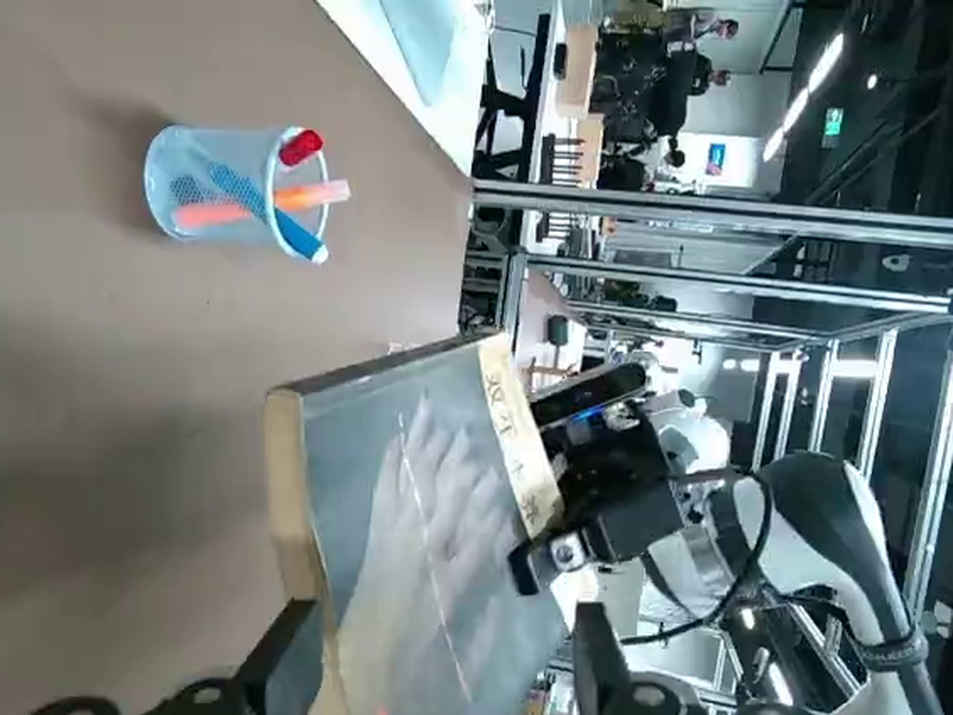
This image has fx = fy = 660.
From the camera's perspective on the wrist, up or down to point at the book at [406, 460]? Format: JSON
=> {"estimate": "up"}
Left or right of the gripper: the book at [406, 460]? Format: JSON
=> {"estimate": "left"}
how far ahead along the gripper direction is the book at [406, 460]
I need it in cm. Format: JSON
=> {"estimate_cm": 6.8}
